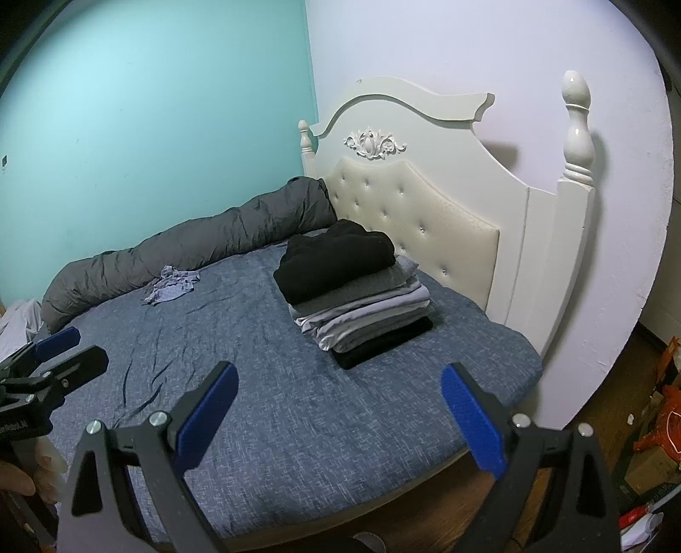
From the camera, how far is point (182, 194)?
46.59 inches

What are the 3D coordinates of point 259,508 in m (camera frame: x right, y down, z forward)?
(-0.126, 0.331, 0.290)

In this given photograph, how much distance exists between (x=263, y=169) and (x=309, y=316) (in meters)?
1.195

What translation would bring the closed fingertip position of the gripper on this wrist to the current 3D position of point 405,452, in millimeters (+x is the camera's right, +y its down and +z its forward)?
(99, 209, 217)

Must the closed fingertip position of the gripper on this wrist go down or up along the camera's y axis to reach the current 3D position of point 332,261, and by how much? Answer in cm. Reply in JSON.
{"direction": "up", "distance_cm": 9.2}

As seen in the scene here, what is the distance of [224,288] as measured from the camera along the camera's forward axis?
0.927m

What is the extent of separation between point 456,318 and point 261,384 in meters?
0.463

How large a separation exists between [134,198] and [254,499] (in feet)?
5.004

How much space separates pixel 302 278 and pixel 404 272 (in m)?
0.188

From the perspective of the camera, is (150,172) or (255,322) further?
(150,172)

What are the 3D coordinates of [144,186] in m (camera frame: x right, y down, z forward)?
(-1.083, -0.596, 1.057)

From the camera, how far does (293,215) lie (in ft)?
3.703

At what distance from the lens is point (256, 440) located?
1.318 feet

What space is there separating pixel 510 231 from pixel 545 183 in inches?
6.11

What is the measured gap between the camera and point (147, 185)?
1063mm

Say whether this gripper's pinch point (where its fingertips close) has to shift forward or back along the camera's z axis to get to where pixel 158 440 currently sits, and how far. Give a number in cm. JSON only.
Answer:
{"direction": "back", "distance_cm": 7.3}

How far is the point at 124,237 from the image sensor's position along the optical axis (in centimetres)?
110.6

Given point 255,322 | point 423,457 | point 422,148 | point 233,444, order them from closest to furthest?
point 423,457 → point 233,444 → point 422,148 → point 255,322

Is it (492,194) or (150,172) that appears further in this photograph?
(150,172)

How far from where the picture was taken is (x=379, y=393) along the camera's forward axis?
45.7cm

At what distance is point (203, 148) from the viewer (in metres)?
1.125

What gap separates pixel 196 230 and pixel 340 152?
2.508 ft

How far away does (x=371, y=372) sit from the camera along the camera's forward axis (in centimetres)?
50.5

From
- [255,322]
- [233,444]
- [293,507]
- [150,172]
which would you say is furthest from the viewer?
[150,172]

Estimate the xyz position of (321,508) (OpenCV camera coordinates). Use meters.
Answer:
(-0.029, 0.317, 0.293)

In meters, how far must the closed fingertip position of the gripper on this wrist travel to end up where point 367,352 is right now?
0.424
